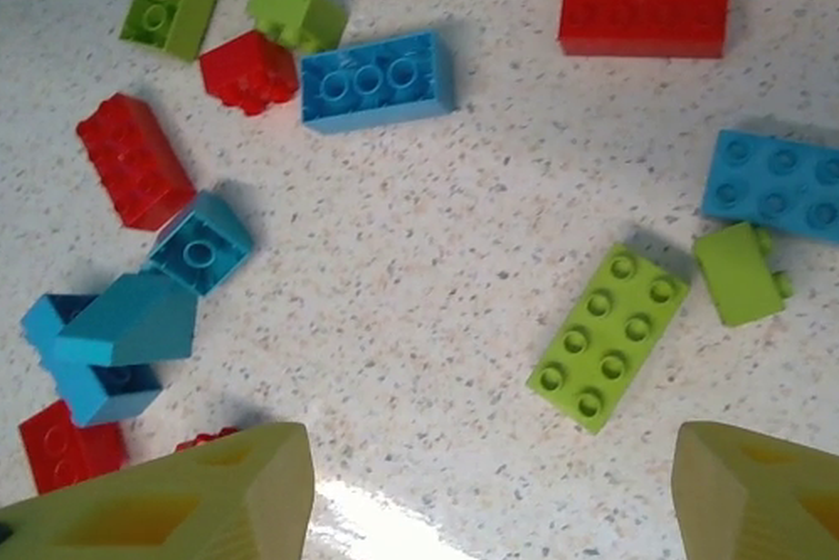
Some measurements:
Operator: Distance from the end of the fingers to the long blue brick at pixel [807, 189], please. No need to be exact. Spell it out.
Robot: Eighteen centimetres.
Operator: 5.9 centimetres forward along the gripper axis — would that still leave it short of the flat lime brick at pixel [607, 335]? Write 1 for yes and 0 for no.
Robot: 1
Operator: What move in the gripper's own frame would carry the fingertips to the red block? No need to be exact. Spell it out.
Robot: Six centimetres right, three centimetres up, nineteen centimetres forward.
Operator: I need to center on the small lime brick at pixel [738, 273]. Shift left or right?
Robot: Right.
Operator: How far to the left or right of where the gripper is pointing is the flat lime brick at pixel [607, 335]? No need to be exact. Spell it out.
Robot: Four centimetres right.
